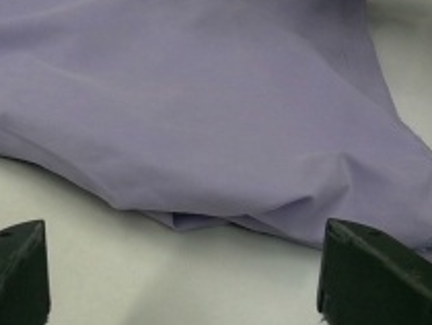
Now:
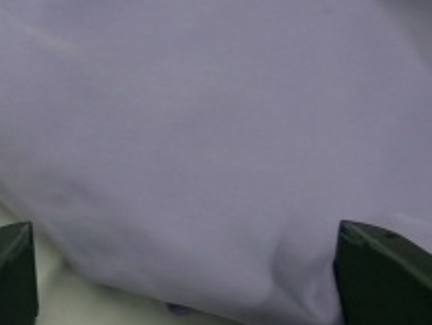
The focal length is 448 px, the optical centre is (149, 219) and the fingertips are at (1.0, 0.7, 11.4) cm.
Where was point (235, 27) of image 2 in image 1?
[196, 57]
